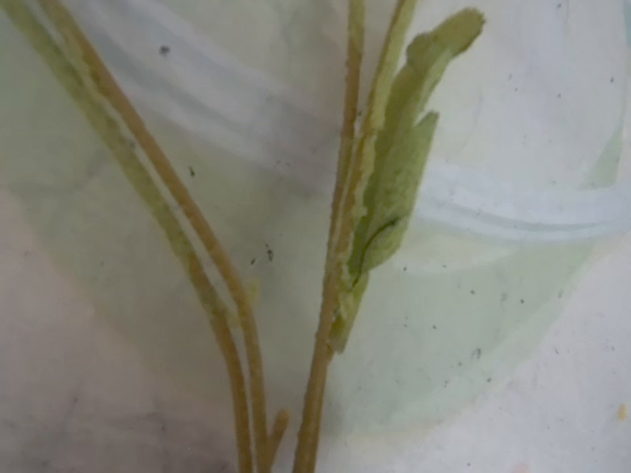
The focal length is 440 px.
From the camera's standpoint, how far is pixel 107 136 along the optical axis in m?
0.08

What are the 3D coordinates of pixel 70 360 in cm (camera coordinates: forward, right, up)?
(8.0, -4.5, -2.2)

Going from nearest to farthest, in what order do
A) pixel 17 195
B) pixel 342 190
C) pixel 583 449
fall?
pixel 17 195
pixel 342 190
pixel 583 449

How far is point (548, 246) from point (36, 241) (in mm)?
144

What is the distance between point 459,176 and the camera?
0.13m

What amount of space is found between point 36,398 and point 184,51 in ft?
0.22

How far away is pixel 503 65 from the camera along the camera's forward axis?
134 millimetres

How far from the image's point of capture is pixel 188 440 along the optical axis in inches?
3.55

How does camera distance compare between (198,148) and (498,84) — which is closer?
(198,148)

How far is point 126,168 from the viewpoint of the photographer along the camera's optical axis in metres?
0.08

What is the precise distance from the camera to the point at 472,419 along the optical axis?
131 mm

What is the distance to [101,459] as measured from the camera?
0.271 ft

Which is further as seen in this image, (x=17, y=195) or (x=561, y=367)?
(x=561, y=367)

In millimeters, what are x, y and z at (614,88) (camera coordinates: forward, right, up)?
(162, 107, 49)

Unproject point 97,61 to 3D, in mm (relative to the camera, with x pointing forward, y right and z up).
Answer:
(82, -40, 30)

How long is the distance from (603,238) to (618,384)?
0.05 metres

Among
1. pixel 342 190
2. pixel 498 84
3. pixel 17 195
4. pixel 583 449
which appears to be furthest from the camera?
pixel 583 449

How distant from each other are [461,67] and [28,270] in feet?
0.38

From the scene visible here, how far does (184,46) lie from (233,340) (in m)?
0.06

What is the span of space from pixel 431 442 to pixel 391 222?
6.8cm

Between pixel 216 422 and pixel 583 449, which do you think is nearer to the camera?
pixel 216 422

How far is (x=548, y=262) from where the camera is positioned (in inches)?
5.75

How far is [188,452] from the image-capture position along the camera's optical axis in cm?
9.0
